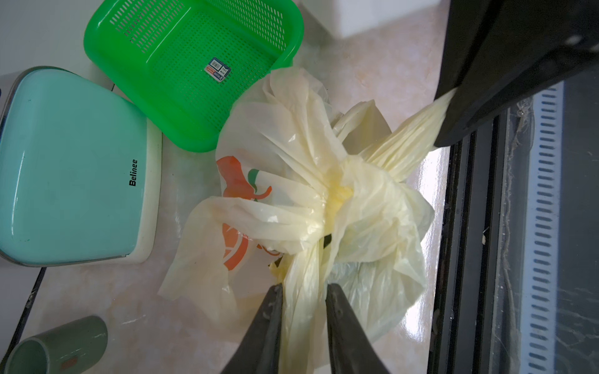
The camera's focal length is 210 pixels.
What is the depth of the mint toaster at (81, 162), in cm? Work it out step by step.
Physical span: about 24.6 cm
Opposite edges: (81, 77), (81, 264)
Span in the image = 264 - 77 = 187 px
Depth = focal length * physical span / span in the image = 210 * 24.6 / 187 = 27.6 cm
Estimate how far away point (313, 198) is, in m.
0.094
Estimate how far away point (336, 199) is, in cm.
9.4
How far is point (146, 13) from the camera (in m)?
0.428
